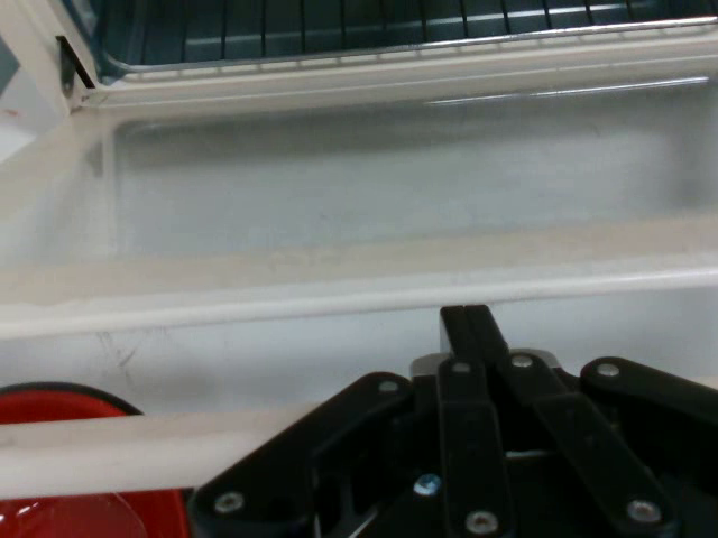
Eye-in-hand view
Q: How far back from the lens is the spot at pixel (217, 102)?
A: 16.0 inches
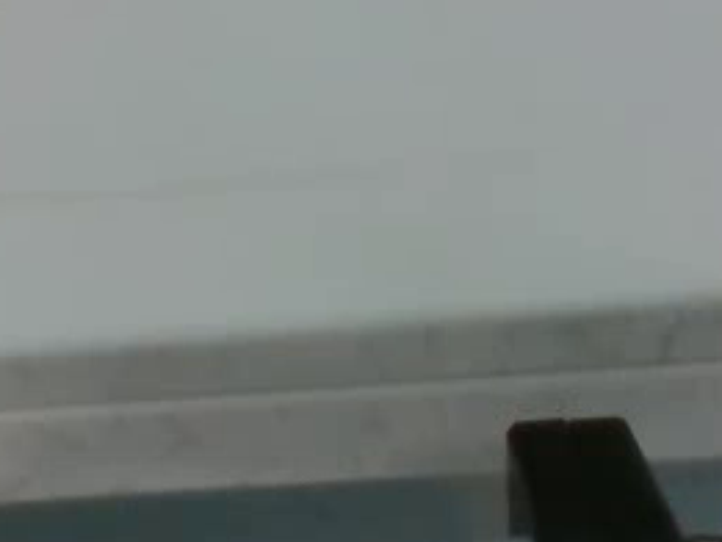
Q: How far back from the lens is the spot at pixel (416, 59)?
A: 8.0 inches
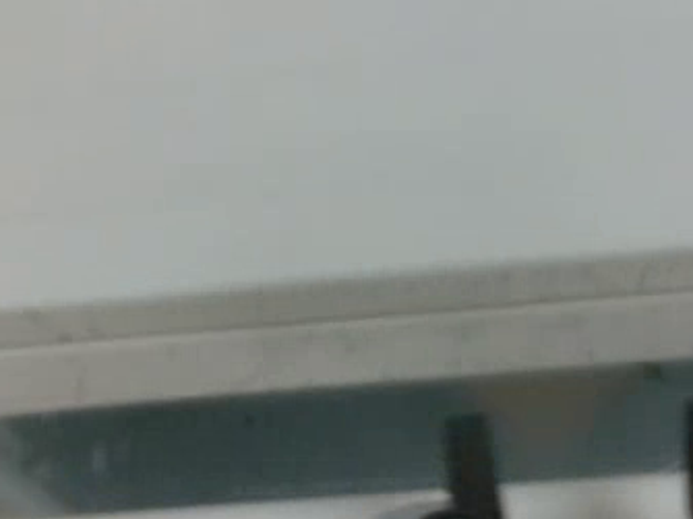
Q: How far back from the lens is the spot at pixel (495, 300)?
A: 9.8 inches
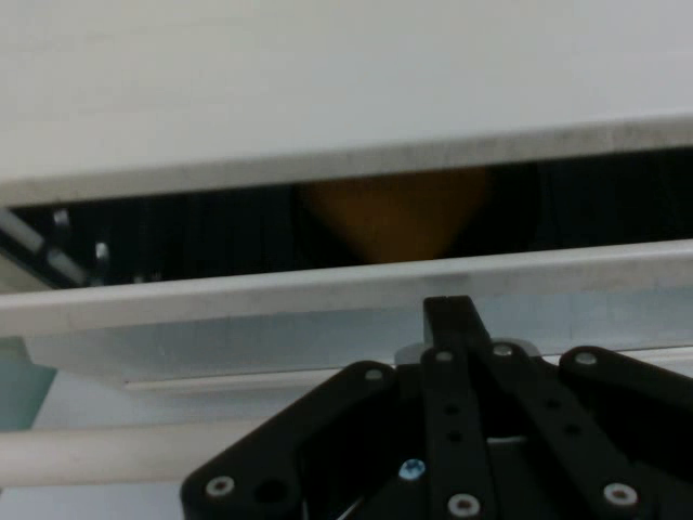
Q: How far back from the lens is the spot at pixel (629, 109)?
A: 7.2 inches
